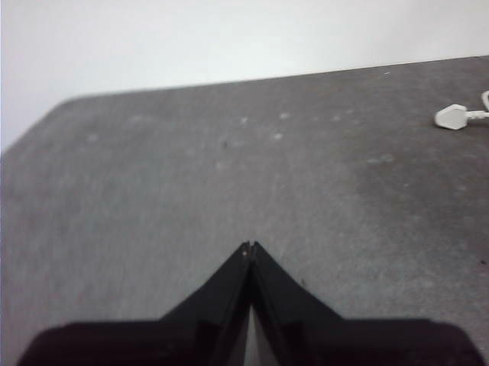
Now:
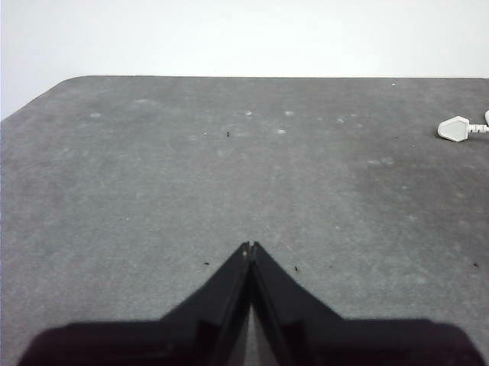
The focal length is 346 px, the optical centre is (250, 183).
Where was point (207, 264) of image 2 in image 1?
hidden
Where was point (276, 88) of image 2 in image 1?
[269, 89]
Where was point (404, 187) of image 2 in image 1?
[406, 185]
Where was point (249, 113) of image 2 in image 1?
[244, 120]
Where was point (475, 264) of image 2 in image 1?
[483, 262]
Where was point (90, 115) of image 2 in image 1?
[88, 138]
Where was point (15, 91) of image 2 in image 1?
[12, 117]
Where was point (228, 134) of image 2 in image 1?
[225, 145]
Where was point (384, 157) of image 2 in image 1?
[384, 154]
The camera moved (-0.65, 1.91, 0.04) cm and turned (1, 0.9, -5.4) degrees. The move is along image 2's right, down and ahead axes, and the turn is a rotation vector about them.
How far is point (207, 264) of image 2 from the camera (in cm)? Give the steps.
Match in image 1: hidden, so can't triangulate
Depth by eye ≈ 27.7 cm
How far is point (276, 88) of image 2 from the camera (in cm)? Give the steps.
Match in image 1: (269, 89)
Lens distortion: small
With the camera's turn undone = (269, 89) rotated by (-1, -0.9, 5.4) degrees = (272, 97)
Parallax in y = 97 − 88 = 9 px, too small to triangulate
Depth by eye ≈ 65.0 cm
